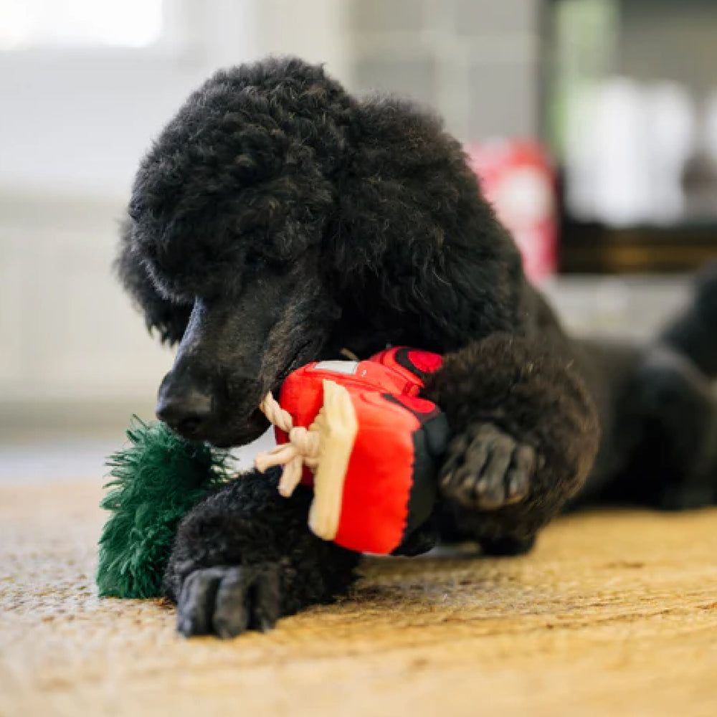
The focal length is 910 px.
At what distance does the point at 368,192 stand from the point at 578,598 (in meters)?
0.41

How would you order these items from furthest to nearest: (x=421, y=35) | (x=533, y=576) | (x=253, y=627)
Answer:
1. (x=421, y=35)
2. (x=533, y=576)
3. (x=253, y=627)

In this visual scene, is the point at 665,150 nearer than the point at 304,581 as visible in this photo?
No

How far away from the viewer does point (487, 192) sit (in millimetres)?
945

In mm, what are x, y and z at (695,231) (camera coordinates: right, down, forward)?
(1200, -450, 3248)

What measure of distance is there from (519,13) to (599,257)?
898 mm

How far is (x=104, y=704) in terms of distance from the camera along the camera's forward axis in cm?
55

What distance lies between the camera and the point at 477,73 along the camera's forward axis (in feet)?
10.5

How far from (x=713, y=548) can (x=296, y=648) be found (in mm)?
675

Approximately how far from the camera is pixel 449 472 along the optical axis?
0.66 meters

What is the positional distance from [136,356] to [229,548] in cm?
271

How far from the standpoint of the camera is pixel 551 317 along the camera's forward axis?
1.10 meters

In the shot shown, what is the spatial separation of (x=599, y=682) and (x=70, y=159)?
3.21m

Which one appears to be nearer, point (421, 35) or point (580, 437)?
point (580, 437)

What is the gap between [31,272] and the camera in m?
3.18

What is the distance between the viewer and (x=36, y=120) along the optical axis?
3.37 meters

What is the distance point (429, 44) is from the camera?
323 centimetres

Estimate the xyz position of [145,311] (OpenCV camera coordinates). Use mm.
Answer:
(-219, -48, 939)

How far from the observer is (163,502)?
2.76 feet

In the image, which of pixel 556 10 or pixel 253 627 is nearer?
pixel 253 627

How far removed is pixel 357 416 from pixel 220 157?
0.78 ft

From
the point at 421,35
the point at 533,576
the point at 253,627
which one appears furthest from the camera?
the point at 421,35

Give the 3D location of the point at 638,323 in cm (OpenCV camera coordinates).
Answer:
(97, -12, 316)
